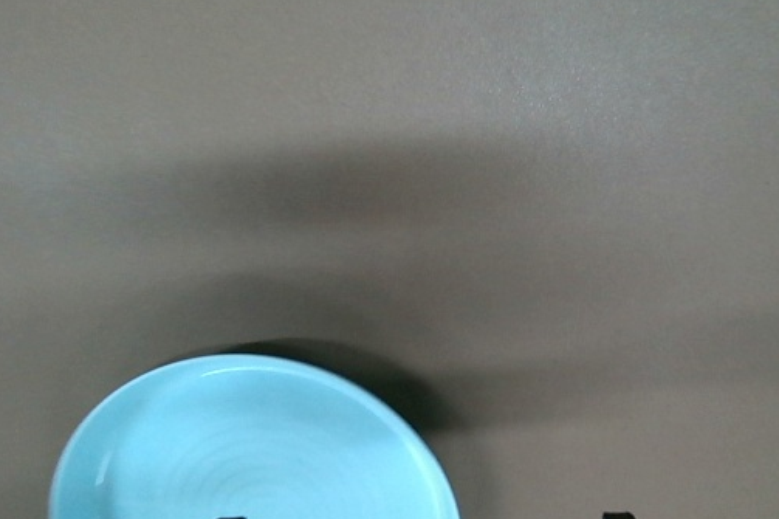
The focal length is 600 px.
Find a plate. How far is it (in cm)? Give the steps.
Location: (270, 440)
Opposite edges: (50, 515), (457, 515)
Size in the image = 457 − 50 = 407 px
Physical size ≈ 18.6 cm
Depth = focal length × physical size ÷ size in the image = 600 × 18.6 ÷ 407 = 27.4 cm
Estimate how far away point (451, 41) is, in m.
0.231
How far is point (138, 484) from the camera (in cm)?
28.3
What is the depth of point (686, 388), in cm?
26.9
